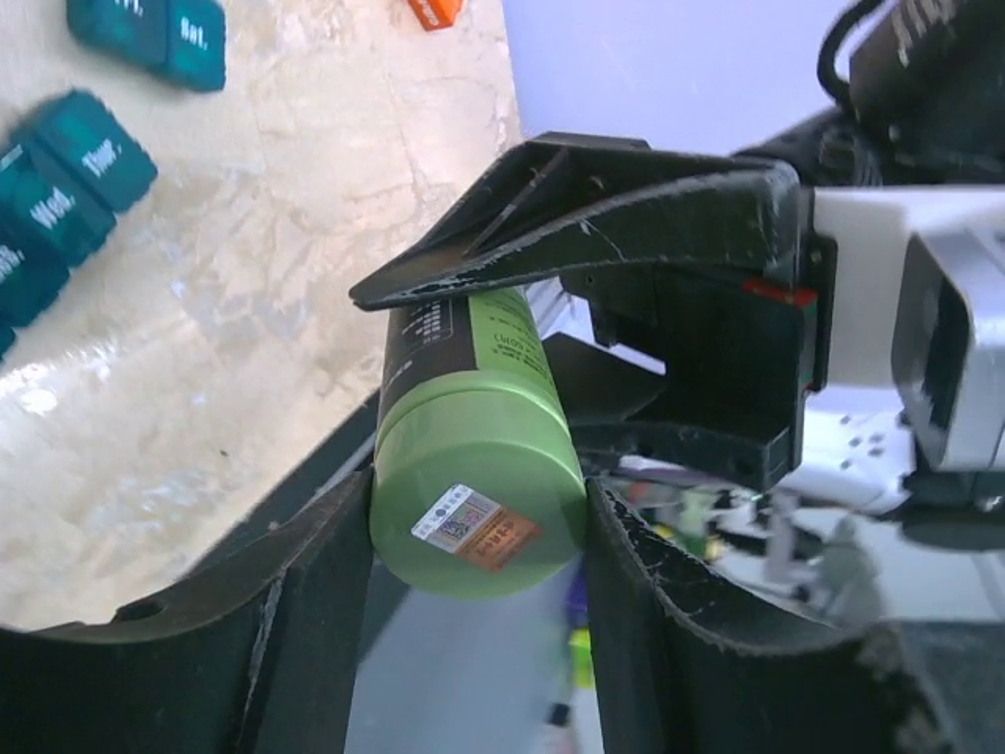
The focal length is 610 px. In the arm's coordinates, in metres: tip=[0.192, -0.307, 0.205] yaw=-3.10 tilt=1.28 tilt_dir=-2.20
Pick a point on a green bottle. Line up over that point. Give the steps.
Green bottle: at (479, 494)
Where the gripper would land: (24, 446)
Gap right in the image ≈ -0.017 m, after correcting for the viewing angle (in raw pixels, the point is right of the landing spot)
Gap up in the image ≈ 0.001 m
Image right, in the arm's axes = (cos(yaw), sin(yaw)) = (cos(-3.10), sin(-3.10)) = (-0.999, -0.042)
Image up, in the arm's axes = (-sin(yaw), cos(yaw)) = (0.042, -0.999)
Move = gap right × image right + gap up × image up = -0.017 × (-0.999, -0.042) + 0.001 × (0.042, -0.999) = (0.017, 0.000) m
Goal = tip + move = (0.192, -0.307) + (0.017, 0.000) = (0.209, -0.307) m
Distance to move = √(0.017² + 0.000²) = 0.017 m
Already lined up (within 0.02 m)? 0.017 < 0.02, so yes
